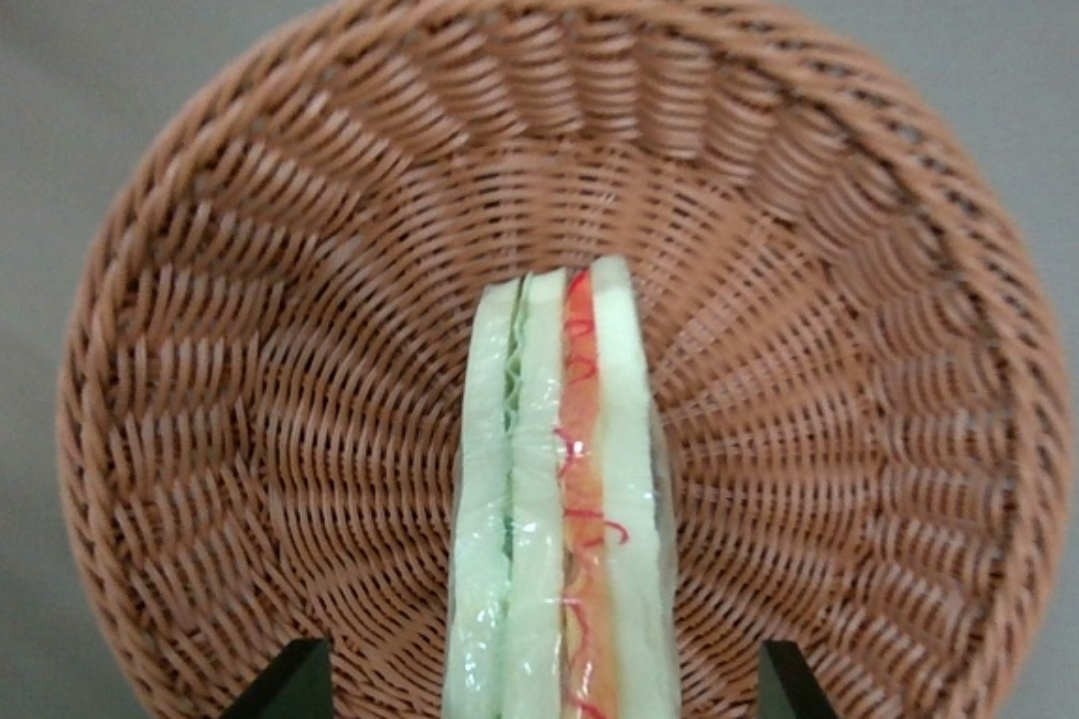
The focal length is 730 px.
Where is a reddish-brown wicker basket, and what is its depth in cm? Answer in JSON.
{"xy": [881, 335], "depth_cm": 23.1}
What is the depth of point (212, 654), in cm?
24.4
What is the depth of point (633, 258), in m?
0.233
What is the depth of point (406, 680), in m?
0.268
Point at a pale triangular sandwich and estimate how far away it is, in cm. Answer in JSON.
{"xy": [556, 560], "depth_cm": 16.8}
